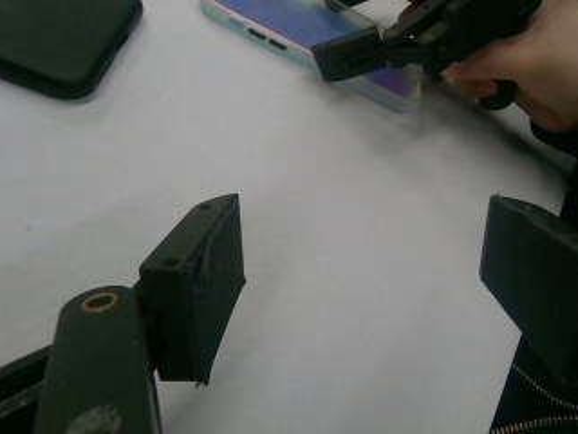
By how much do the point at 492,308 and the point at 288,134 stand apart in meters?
0.14

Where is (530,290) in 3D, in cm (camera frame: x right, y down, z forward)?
(5.3, 1.6, 8.1)

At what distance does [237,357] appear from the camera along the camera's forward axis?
14.5 cm

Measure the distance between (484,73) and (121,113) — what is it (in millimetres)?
204

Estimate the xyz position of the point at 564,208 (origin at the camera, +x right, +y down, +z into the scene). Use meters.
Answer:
(0.210, -0.006, 0.280)

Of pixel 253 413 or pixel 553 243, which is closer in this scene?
pixel 553 243

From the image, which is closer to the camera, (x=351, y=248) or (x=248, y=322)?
(x=248, y=322)

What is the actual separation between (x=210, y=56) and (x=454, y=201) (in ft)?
0.54

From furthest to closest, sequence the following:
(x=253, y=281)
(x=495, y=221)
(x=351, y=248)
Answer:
1. (x=351, y=248)
2. (x=253, y=281)
3. (x=495, y=221)

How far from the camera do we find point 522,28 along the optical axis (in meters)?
0.21

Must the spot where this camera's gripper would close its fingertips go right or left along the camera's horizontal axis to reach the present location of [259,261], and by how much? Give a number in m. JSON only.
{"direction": "left", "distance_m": 0.032}

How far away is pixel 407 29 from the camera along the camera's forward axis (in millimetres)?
198

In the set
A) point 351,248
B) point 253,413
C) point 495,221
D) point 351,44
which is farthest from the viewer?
point 351,44

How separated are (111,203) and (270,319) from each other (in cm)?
7.6

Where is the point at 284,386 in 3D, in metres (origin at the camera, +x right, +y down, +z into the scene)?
(-0.001, 0.063, 0.146)

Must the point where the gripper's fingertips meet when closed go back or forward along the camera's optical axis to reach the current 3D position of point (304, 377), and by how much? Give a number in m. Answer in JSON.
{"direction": "forward", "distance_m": 0.040}

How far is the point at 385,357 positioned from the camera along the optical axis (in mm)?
167

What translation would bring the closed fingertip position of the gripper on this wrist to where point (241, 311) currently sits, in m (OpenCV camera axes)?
(-0.038, 0.035, 0.043)

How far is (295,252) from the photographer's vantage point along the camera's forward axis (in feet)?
0.57

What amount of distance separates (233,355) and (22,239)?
82 millimetres

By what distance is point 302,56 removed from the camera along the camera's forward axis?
0.24 metres

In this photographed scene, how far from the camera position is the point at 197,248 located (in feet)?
0.26

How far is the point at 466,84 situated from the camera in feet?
0.84

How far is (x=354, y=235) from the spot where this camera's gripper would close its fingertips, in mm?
83

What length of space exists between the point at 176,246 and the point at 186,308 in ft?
0.04

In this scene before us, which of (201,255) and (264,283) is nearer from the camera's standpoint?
(201,255)

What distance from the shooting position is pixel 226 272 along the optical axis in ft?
0.31
